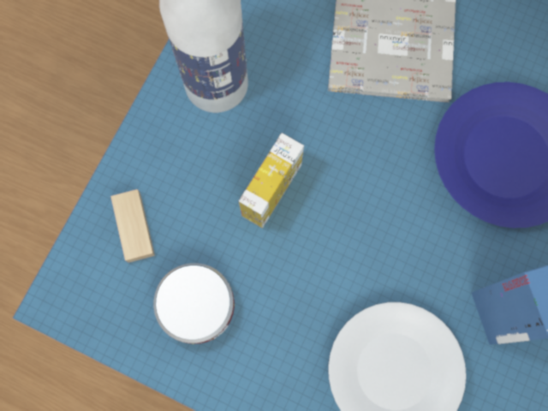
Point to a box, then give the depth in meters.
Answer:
(271, 180), 0.722 meters

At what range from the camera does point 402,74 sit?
818 millimetres

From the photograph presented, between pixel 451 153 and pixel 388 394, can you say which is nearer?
pixel 388 394

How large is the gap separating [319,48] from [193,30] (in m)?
0.25

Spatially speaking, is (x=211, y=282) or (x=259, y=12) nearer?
(x=211, y=282)

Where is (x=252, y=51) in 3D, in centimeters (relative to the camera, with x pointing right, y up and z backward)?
(-2.7, 18.7, -83.6)

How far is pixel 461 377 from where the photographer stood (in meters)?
0.73

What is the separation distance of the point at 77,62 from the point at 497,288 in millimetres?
1196

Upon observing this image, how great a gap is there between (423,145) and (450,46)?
0.419 feet

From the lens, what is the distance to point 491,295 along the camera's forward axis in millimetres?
706

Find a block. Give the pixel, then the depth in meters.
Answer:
(133, 226), 0.769 meters

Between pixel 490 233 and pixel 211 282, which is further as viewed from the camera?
pixel 490 233

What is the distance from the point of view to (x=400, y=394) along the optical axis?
73.9 centimetres

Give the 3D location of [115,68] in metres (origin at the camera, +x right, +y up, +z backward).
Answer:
(-0.364, 0.313, -1.575)

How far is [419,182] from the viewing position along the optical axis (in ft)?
2.62

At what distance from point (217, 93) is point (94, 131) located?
0.85 m

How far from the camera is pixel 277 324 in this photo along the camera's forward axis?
2.495 feet

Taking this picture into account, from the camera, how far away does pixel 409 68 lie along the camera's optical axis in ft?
2.69

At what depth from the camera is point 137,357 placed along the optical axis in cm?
75.2
